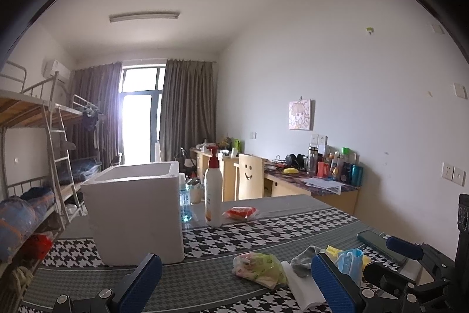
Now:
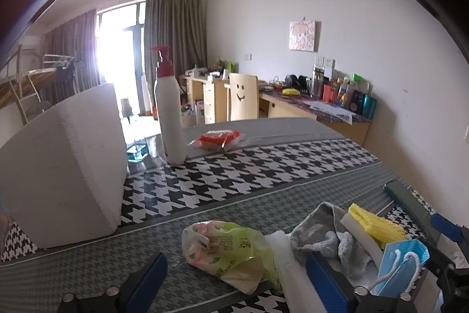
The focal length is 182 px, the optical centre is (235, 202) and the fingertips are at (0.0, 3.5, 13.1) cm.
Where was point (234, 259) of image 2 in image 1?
[263, 269]
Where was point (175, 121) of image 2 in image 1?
[219, 198]
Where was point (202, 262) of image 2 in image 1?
[246, 273]
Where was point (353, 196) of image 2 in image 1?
[332, 244]
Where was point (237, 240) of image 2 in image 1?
[265, 259]
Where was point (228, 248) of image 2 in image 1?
[261, 263]
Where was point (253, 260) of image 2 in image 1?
[274, 268]
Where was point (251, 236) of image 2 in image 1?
[272, 258]
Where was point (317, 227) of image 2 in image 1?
[306, 258]
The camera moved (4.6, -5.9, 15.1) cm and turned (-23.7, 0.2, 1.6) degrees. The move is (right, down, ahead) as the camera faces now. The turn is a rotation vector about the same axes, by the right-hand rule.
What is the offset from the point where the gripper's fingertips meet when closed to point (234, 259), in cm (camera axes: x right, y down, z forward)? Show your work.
In image 1: (263, 269)
Lens distortion: too large to triangulate
Depth ≈ 14.0 cm
Right of the camera ≈ -0.1 cm
Down from the camera ≈ 4.6 cm
Offset = (right, down, depth) − fingertips = (-0.1, 4.6, 14.0) − (0.0, 3.5, 13.1) = (-0.1, 1.1, 0.9) cm
Would the fingertips close on that exact spot? maybe
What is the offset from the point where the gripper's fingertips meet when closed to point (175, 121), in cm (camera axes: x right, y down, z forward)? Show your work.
In image 1: (219, 198)
Lens distortion: too large to triangulate
Depth ≈ 24.0 cm
Right of the camera ≈ -9.0 cm
Down from the camera ≈ -12.0 cm
Offset = (right, down, depth) − fingertips = (-9.0, -12.0, 24.0) − (0.0, 3.5, 13.1) = (-9.0, -15.5, 10.9) cm
Would the fingertips close on that exact spot? no
